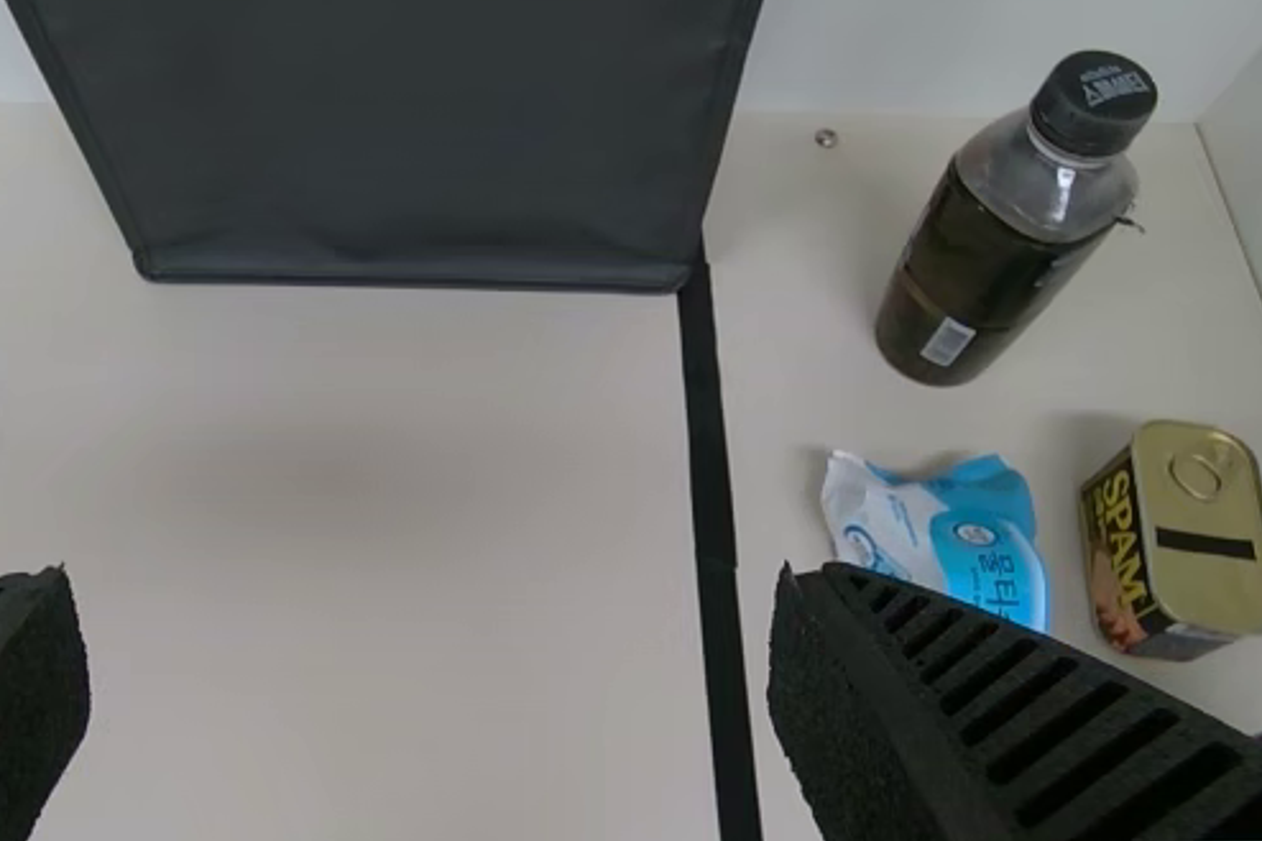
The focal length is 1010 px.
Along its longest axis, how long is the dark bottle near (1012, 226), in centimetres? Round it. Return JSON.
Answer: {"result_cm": 17}
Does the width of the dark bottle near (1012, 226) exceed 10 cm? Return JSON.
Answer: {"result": false}
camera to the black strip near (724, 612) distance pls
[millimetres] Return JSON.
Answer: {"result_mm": 470}
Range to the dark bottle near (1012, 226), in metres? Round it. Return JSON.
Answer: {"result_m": 0.43}
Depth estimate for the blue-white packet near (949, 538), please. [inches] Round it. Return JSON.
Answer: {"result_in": 17}
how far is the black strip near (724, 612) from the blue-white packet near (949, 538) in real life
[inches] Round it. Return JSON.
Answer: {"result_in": 4}
